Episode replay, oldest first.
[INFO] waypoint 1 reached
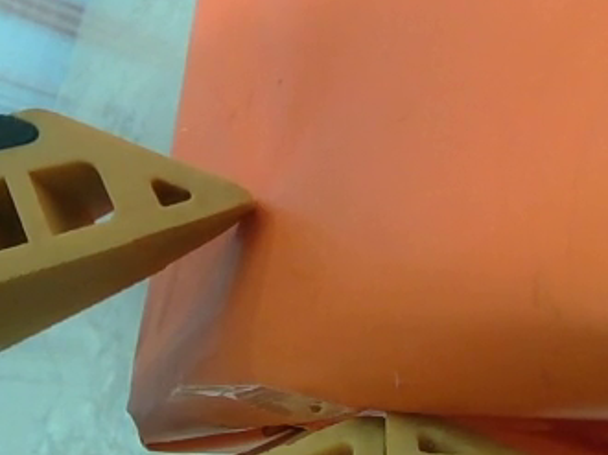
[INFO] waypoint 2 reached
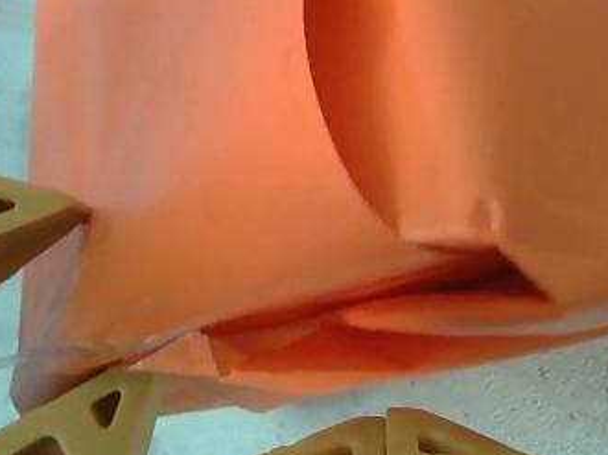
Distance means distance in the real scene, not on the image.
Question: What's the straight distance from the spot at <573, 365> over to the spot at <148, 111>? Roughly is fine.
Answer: 90 mm

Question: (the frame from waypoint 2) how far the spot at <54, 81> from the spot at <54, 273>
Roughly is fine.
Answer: 47 mm

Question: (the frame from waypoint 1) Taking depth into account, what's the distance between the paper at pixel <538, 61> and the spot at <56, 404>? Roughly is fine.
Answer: 415 mm

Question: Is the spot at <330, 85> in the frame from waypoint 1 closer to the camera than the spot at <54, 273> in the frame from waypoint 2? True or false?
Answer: true

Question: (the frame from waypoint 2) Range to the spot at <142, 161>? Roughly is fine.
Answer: 125 mm

